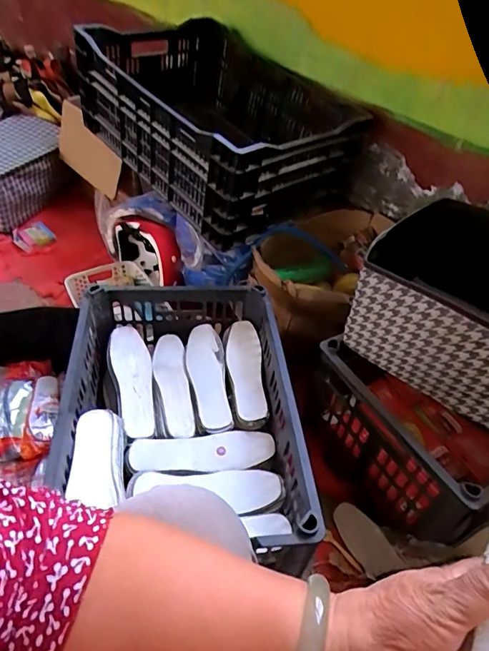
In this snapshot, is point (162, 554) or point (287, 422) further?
point (287, 422)

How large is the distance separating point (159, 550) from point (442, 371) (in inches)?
20.85

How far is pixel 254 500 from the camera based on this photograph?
68.0 cm

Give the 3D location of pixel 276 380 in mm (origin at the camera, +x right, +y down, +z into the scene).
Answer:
(54, 95, 767)

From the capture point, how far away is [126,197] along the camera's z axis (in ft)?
4.205

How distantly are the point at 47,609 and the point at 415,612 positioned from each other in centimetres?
20.5

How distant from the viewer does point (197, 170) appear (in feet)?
3.218

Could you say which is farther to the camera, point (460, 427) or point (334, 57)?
point (334, 57)

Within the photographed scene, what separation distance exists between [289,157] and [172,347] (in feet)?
1.443

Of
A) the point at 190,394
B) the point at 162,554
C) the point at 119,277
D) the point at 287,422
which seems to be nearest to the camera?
the point at 162,554

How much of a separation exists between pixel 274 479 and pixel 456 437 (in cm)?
45.6

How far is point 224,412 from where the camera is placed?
2.576ft

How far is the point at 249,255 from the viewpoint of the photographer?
100.3cm

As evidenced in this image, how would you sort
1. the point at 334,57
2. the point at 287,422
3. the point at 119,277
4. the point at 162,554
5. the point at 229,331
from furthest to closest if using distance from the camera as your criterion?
the point at 119,277, the point at 334,57, the point at 229,331, the point at 287,422, the point at 162,554

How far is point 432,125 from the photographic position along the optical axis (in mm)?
968

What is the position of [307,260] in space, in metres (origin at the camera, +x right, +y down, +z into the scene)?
(0.153, -0.158, 1.099)

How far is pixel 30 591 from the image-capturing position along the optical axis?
250 millimetres

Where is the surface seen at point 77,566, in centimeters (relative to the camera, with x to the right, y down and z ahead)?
(-9.7, 14.1, 26.2)

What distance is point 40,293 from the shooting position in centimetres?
124.7

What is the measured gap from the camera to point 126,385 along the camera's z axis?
81.3cm

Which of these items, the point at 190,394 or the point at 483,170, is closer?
the point at 190,394

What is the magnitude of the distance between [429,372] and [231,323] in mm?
394

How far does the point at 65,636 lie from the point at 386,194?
1.086 m
